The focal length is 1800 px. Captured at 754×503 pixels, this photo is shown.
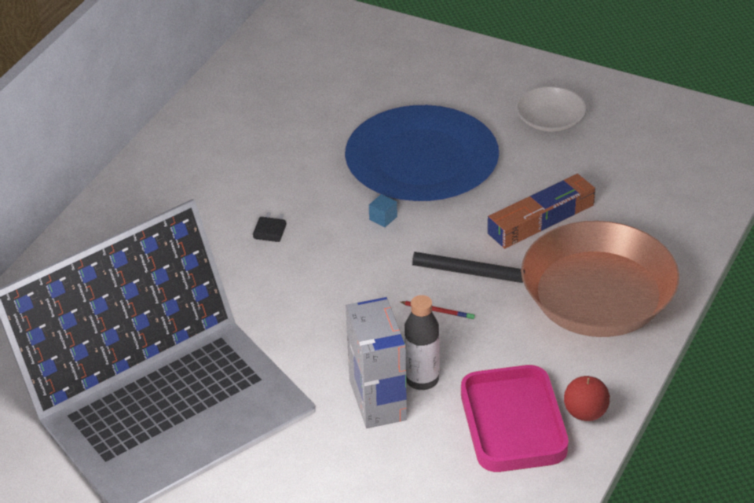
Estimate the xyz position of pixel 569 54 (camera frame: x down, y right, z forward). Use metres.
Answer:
(-0.496, 0.486, 4.524)

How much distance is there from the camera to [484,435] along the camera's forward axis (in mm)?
2550

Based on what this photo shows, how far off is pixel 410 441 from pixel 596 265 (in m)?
0.47

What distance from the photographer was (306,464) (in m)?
2.52

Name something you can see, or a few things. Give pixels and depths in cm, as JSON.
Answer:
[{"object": "pencil", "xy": [445, 310], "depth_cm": 273.6}, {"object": "plate", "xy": [422, 152], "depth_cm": 302.9}]

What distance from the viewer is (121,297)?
8.575 feet

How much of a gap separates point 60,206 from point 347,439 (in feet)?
2.29

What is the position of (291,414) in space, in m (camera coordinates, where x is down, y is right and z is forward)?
(0.234, -0.122, 2.577)

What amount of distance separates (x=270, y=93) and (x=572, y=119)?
53.4 cm

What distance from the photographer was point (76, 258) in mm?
2566

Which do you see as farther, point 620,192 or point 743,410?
point 743,410

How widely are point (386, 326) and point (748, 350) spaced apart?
56.89 inches

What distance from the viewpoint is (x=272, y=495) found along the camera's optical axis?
97.65 inches

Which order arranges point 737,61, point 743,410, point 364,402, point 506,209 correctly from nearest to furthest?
point 364,402 → point 506,209 → point 743,410 → point 737,61

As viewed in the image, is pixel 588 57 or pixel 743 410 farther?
pixel 588 57

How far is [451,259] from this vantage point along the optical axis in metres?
2.74

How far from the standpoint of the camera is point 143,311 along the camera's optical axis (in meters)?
2.64

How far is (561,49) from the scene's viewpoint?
454.3 cm
